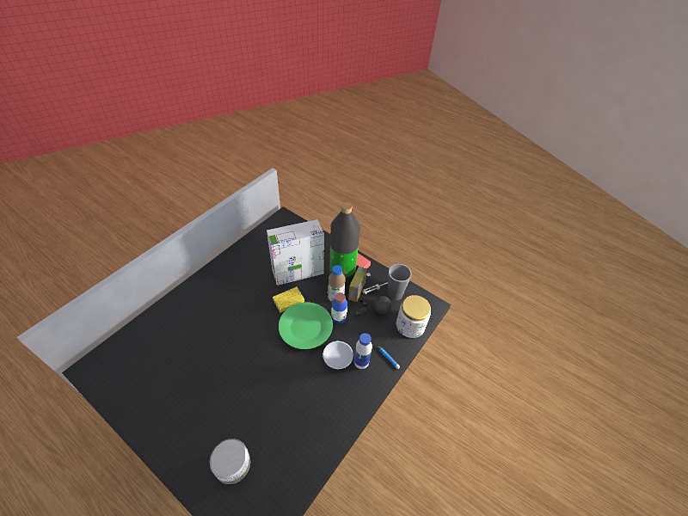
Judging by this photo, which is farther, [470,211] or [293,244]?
[470,211]

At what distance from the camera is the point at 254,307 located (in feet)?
4.138

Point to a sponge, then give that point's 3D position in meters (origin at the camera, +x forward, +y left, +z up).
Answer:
[288, 299], at (1.255, 0.174, -0.131)

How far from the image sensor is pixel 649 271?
2.363 meters

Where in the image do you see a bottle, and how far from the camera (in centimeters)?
(339,309), 117.7 centimeters

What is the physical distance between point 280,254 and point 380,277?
35.7cm

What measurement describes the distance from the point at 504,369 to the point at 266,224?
4.300ft

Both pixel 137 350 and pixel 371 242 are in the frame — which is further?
pixel 371 242

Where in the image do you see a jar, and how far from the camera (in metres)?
[413, 316], 1.136 metres

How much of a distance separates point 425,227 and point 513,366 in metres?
0.981

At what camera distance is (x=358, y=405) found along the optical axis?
107.3 cm

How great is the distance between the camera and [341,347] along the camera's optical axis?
1173 mm

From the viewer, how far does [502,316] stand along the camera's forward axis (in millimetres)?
2111

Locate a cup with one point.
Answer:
(396, 285)

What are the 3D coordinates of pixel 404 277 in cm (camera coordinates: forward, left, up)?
(127.6, -19.3, -6.2)

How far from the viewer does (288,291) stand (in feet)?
4.182

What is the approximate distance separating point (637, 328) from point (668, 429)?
52.7cm

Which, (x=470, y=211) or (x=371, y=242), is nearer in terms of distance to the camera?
(x=371, y=242)

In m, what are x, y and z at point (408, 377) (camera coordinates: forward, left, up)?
(1.866, -0.302, -0.554)

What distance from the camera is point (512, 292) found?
7.265 feet

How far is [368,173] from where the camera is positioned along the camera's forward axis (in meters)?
2.861
